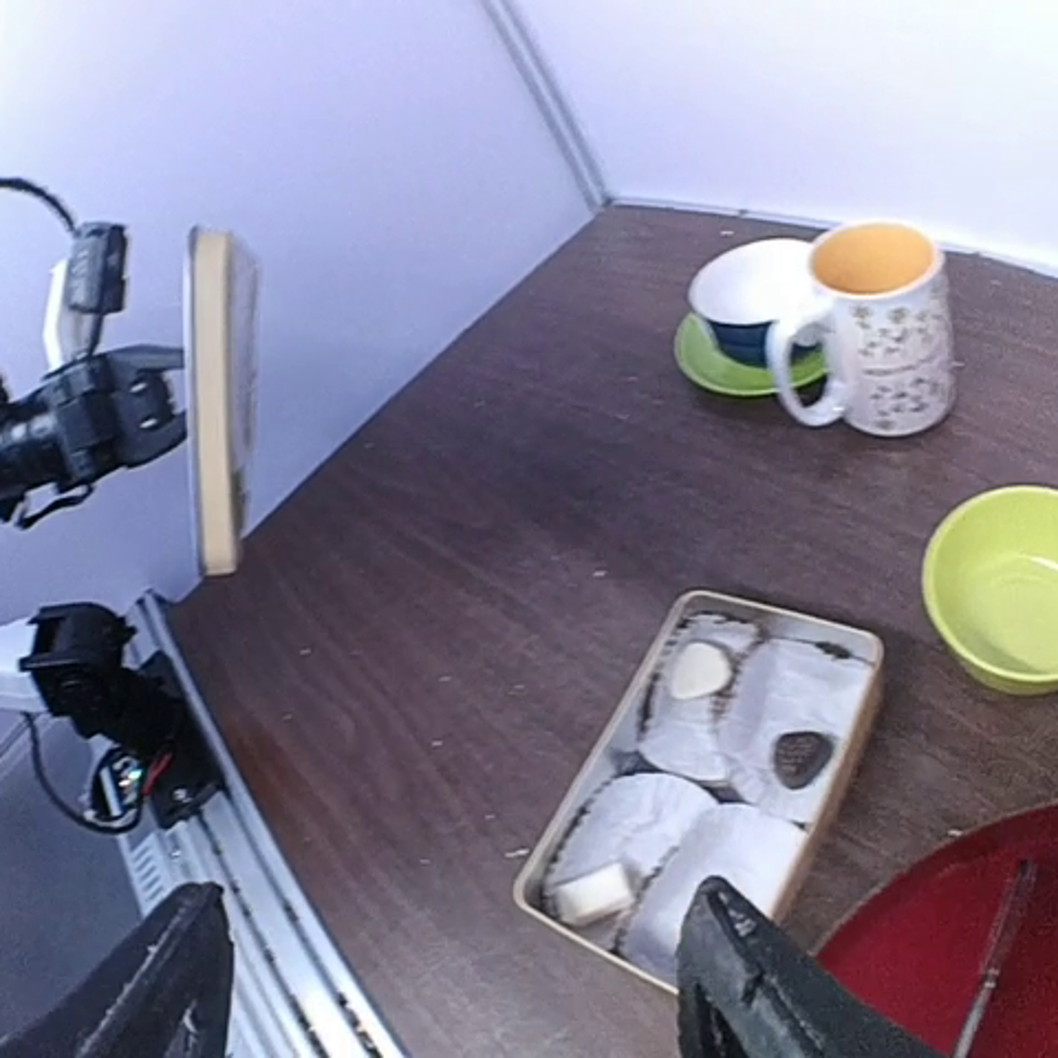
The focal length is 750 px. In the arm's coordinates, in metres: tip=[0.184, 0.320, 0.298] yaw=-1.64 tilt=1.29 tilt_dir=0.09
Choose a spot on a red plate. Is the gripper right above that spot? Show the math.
Red plate: pixel (909, 948)
Spot straight below the gripper: (748, 1051)
Gap right in the picture ≈ 0.081 m
Gap up in the picture ≈ 0.026 m
Picture right, in the arm's axes = (cos(yaw), sin(yaw)) = (cos(-1.64), sin(-1.64)) = (-0.069, -0.998)
Picture up, in the arm's axes = (-sin(yaw), cos(yaw)) = (0.998, -0.069)
Move = gap right × picture right + gap up × picture up = 0.081 × (-0.069, -0.998) + 0.026 × (0.998, -0.069) = (0.020, -0.083) m
New position = tip + move = (0.184, 0.320) + (0.020, -0.083) = (0.204, 0.237) m
Distance to move = √(0.020² + (-0.083)²) = 0.085 m
Lined up (within 0.02 m)? 0.085 ≥ 0.02, so no
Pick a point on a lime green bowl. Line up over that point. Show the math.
Lime green bowl: pixel (1028, 567)
Spot straight below the gripper: (748, 1051)
Gap right in the picture ≈ 0.214 m
Gap up in the picture ≈ 0.185 m
Picture right, in the arm's axes = (cos(yaw), sin(yaw)) = (cos(-1.64), sin(-1.64)) = (-0.069, -0.998)
Picture up, in the arm's axes = (-sin(yaw), cos(yaw)) = (0.998, -0.069)
Move = gap right × picture right + gap up × picture up = 0.214 × (-0.069, -0.998) + 0.185 × (0.998, -0.069) = (0.170, -0.226) m
New position = tip + move = (0.184, 0.320) + (0.170, -0.226) = (0.354, 0.094) m
Distance to move = √(0.170² + (-0.226)²) = 0.283 m
Lined up before moving (within 0.02 m)? 0.283 ≥ 0.02, so no
